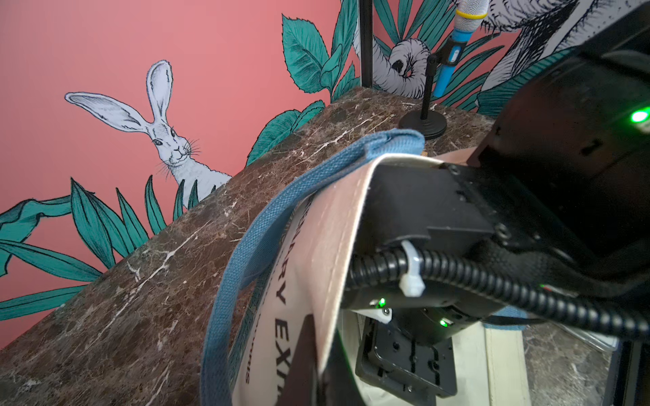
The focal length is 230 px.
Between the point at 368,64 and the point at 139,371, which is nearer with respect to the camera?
the point at 139,371

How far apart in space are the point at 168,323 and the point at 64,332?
0.21m

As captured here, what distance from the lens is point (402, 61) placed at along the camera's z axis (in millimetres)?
791

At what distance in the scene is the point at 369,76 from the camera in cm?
87.9

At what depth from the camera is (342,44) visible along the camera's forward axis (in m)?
0.73

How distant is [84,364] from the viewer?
37.5 cm

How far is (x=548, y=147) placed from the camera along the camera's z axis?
0.08 metres

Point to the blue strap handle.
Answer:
[267, 218]

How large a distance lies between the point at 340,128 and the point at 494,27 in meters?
0.45

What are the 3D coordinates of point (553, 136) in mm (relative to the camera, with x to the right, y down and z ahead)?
(84, -20, 81)

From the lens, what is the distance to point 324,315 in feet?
0.24

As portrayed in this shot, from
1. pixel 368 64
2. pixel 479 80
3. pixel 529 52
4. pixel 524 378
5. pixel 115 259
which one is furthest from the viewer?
pixel 368 64

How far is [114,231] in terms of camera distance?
0.47 meters

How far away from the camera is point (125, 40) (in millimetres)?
379

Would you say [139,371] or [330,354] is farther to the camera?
[139,371]

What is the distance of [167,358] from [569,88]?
1.677ft

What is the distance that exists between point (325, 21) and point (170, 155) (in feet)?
1.76

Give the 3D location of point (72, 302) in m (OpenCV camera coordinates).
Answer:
(-0.495, 0.200, 0.457)
